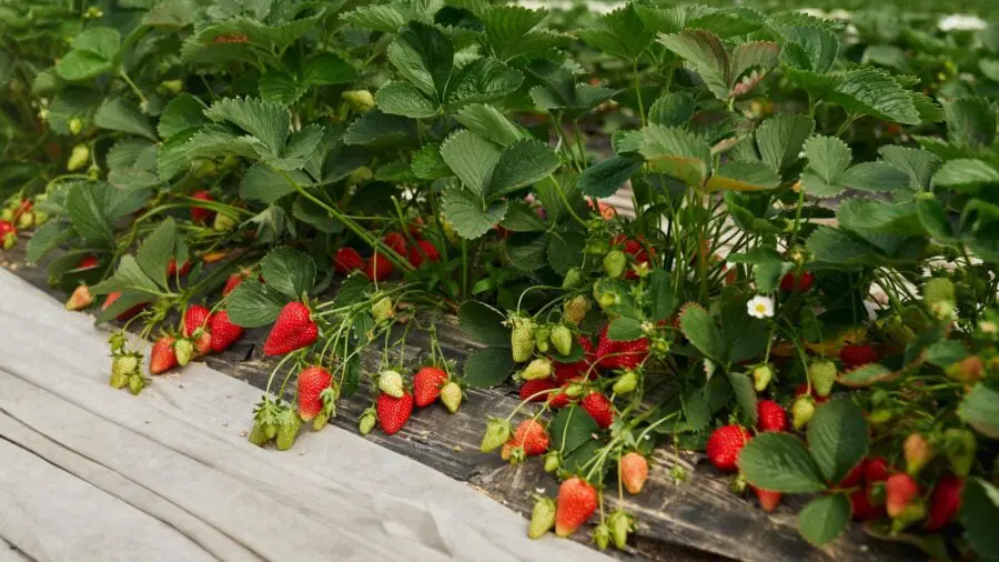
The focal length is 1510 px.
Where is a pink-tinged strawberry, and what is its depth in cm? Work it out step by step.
Position in the image: (574, 505)
Edges: (562, 535), (584, 480)
Size in the image = sqrt((584 - 562)^2 + (535 - 480)^2) = 59 px
True size ≈ 4.0 cm
Depth = focal length * true size / size in the image = 1510 * 4.0 / 59 = 102.4 cm
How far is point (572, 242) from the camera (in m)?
1.178
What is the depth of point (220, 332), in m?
1.276
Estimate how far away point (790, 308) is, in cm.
107.6
